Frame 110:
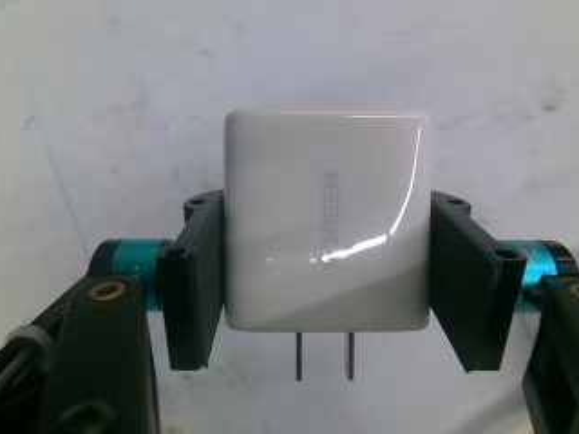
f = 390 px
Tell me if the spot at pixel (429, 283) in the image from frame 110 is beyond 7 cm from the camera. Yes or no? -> Yes.
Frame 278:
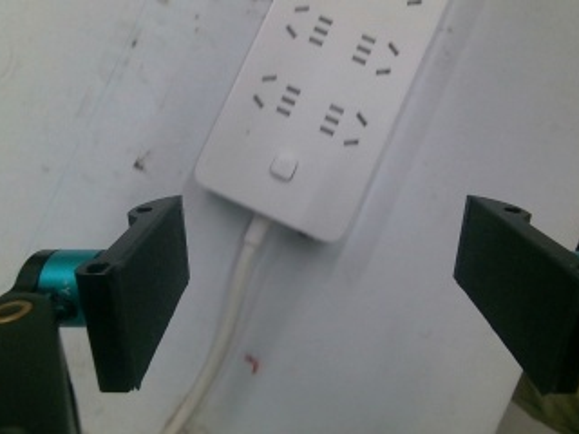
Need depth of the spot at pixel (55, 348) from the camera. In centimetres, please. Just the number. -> 5.7
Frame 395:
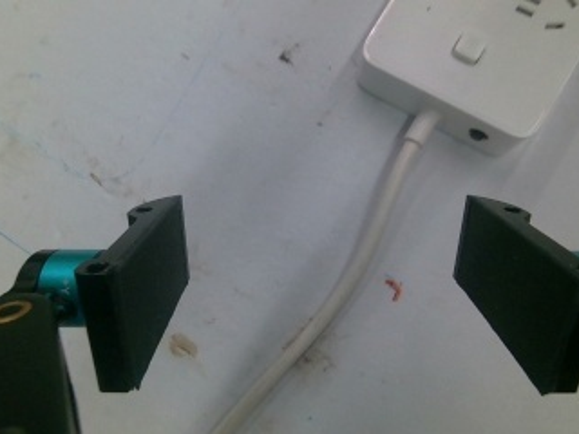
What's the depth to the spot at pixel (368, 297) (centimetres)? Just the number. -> 19.2
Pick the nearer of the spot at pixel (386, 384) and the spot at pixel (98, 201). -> spot at pixel (386, 384)
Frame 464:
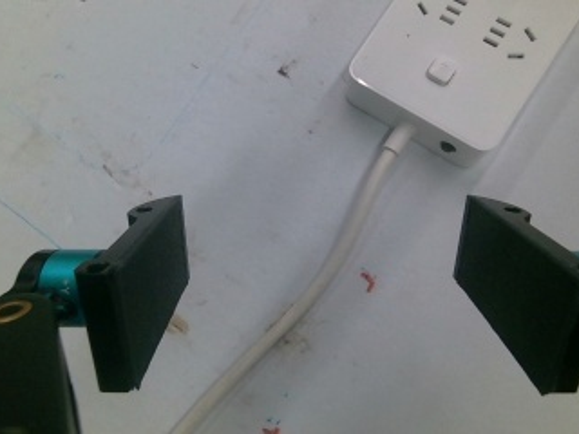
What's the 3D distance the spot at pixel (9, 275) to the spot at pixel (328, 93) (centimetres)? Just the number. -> 22.6
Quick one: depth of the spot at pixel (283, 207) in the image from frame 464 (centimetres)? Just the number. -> 22.6
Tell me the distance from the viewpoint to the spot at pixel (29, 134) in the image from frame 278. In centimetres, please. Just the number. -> 23.6
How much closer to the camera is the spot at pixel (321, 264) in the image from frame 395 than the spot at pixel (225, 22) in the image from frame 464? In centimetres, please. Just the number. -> 5.5
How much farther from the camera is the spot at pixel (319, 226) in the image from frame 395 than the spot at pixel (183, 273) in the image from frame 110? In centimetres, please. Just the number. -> 12.5
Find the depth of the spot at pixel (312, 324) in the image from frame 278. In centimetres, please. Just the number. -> 22.7
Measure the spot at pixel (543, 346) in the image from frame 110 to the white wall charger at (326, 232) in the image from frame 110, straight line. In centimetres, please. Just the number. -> 4.8
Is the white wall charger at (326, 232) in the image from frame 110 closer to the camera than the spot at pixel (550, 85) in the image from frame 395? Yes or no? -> Yes.
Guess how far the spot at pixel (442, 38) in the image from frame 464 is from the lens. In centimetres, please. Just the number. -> 20.3
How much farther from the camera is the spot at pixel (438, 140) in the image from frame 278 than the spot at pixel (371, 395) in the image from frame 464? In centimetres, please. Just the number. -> 3.0
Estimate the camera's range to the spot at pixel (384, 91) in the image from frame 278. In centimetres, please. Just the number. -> 20.7
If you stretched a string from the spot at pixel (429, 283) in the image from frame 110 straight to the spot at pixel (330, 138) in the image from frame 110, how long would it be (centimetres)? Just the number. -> 4.2
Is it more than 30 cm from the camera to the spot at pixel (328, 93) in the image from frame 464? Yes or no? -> No.
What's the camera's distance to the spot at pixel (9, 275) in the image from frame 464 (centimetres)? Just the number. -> 24.0
